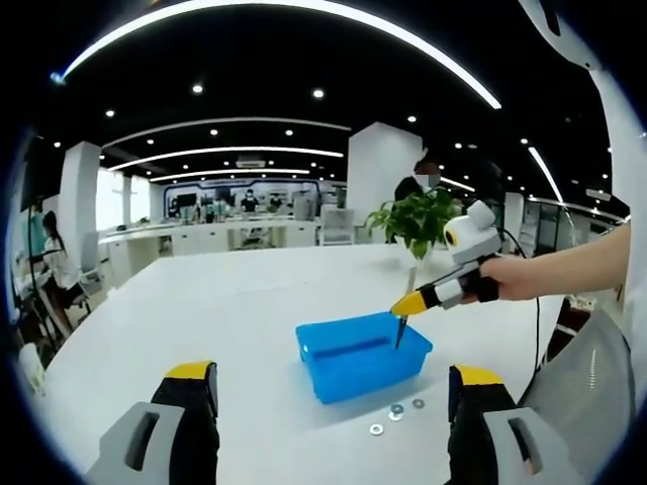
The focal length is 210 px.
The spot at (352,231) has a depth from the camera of 3.111m.
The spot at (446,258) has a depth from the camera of 1.078m.
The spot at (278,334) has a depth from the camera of 0.366m.
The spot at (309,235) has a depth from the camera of 2.894m.
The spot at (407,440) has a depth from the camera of 0.162m.
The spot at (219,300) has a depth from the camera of 0.479m.
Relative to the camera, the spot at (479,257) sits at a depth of 0.232m.
